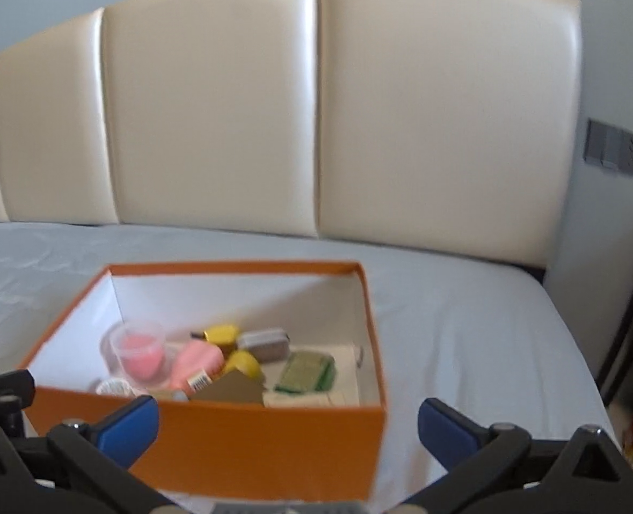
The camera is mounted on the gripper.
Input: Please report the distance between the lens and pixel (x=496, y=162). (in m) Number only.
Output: 0.608
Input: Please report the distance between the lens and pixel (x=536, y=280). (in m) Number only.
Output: 0.636
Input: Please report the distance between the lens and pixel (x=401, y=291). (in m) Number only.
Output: 0.582
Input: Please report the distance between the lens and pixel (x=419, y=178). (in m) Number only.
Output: 0.653
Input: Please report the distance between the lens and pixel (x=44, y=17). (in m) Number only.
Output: 0.722
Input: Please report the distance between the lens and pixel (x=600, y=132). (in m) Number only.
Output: 0.610
